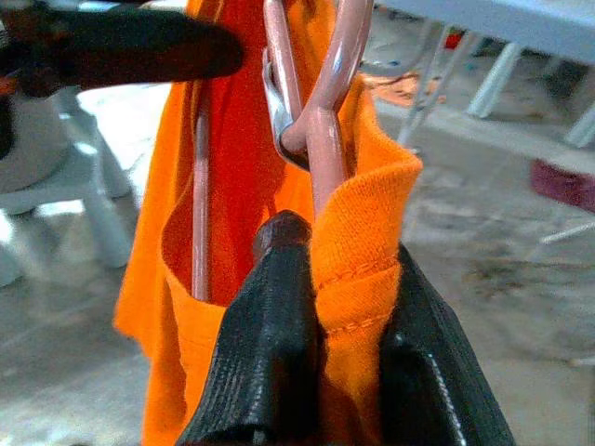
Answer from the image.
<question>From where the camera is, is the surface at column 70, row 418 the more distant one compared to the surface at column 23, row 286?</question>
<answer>no</answer>
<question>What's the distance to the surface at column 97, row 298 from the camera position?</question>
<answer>0.902 metres</answer>
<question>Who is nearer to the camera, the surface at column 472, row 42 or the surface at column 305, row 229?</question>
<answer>the surface at column 305, row 229</answer>
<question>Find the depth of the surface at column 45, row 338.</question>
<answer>0.841 metres</answer>
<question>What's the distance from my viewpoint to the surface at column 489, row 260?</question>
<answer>1.111 metres</answer>
